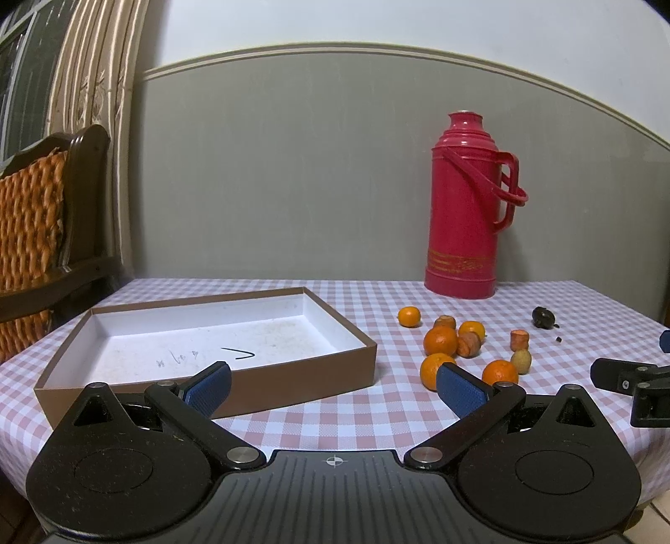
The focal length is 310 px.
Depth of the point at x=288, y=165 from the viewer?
~0.650 metres.
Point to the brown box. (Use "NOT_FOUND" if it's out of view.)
x=293, y=381
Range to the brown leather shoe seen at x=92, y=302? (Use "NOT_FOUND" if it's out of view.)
NOT_FOUND
